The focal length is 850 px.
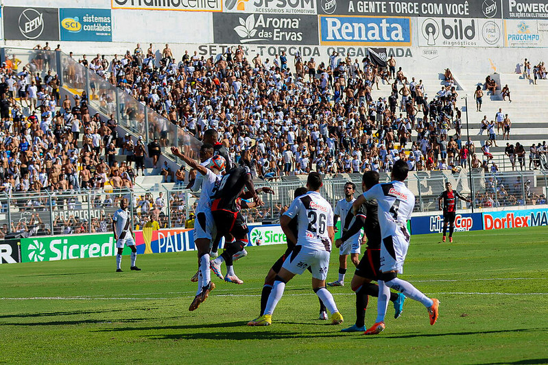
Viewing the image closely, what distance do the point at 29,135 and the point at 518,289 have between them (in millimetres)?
27887

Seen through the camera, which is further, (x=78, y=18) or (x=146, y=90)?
(x=78, y=18)

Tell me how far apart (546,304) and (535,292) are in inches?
71.7

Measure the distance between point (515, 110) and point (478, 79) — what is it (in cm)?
659

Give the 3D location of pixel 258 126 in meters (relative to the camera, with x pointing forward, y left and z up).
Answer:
(47.59, 0.88, 3.14)

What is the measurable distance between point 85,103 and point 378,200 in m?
34.2

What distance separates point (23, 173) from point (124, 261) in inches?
310

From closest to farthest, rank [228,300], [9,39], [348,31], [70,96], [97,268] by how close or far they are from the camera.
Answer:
[228,300], [97,268], [70,96], [9,39], [348,31]

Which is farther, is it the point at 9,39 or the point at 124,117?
the point at 9,39

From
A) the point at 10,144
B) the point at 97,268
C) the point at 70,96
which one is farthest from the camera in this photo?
the point at 70,96

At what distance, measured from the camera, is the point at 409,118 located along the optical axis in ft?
184

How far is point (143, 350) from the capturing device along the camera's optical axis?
386 inches

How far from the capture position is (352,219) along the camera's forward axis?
16938 millimetres

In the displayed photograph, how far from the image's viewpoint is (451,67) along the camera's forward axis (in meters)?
70.8

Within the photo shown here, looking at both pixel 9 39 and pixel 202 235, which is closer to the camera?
pixel 202 235

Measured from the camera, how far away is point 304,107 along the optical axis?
52094 mm

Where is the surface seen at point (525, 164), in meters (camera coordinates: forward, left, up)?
(53.38, -15.75, 1.12)

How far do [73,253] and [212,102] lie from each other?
17685 mm

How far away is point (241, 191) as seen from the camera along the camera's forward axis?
1301 centimetres

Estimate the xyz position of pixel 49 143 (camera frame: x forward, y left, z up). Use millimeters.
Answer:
(38219, 10049, 1752)

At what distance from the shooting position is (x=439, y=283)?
1680 centimetres

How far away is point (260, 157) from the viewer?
144 ft

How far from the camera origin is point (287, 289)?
1712cm
